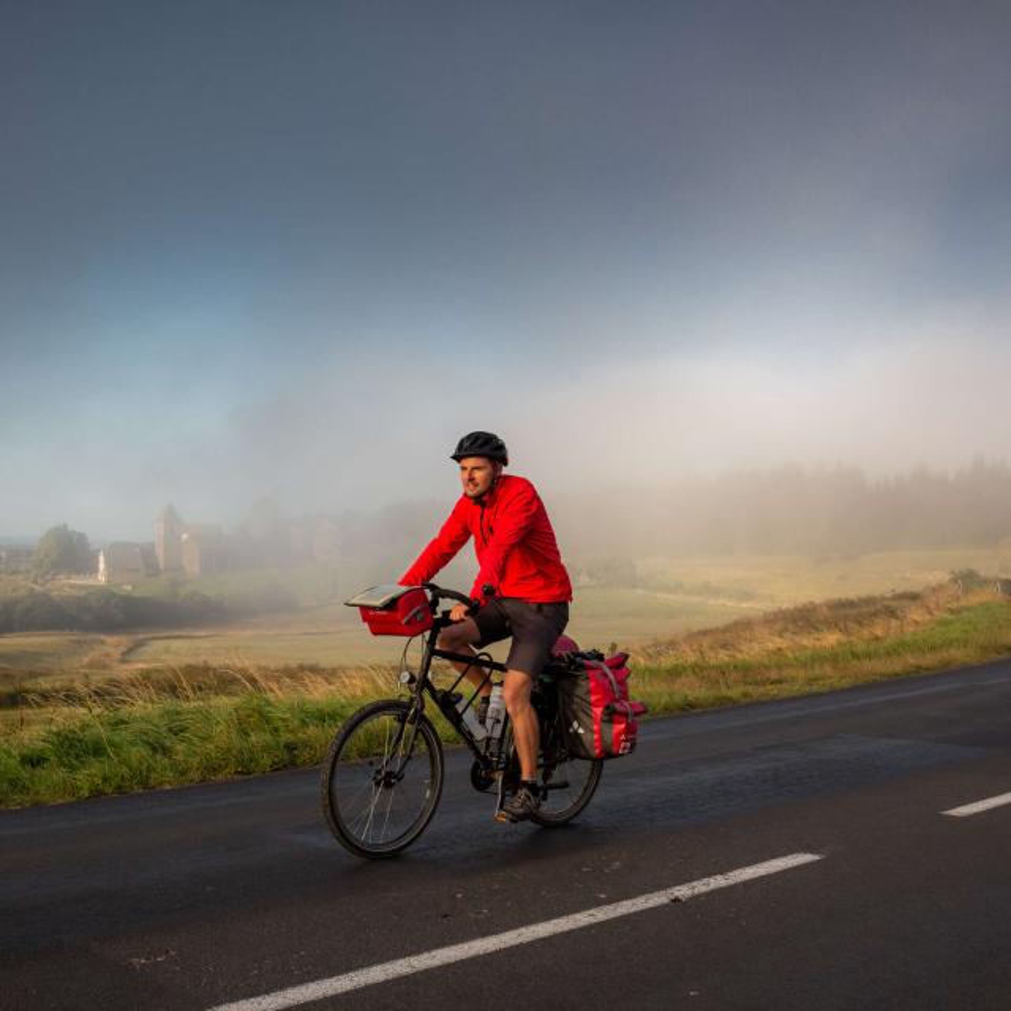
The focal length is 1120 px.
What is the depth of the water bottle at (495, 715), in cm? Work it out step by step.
Opposite edges: (500, 685), (492, 739)
Actual span ≈ 31.9 cm
Span in the image = √((500 - 492)² + (739 - 685)²) = 55 px
Depth = focal length × actual span / span in the image = 1120 × 31.9 / 55 = 649.6 cm
